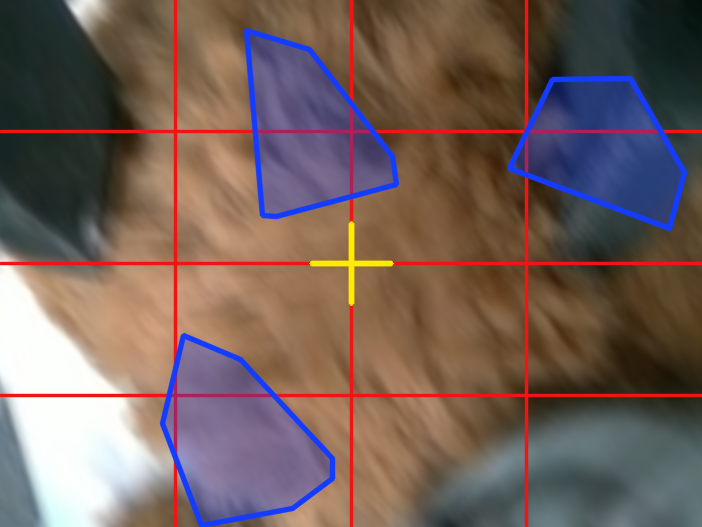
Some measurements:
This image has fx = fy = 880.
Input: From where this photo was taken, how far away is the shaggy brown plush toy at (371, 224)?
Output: 8.1 cm
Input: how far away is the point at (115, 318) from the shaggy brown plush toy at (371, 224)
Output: 2.9 cm
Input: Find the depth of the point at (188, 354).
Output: 9.0 cm
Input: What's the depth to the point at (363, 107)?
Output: 8.1 cm
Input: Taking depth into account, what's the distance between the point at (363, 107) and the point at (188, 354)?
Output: 3.0 cm
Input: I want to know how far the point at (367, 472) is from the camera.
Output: 8.6 cm
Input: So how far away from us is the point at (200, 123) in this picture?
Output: 8.5 cm
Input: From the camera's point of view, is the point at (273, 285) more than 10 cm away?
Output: No
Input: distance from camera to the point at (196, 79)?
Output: 8.7 cm
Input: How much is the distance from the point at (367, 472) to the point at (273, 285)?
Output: 2.0 cm
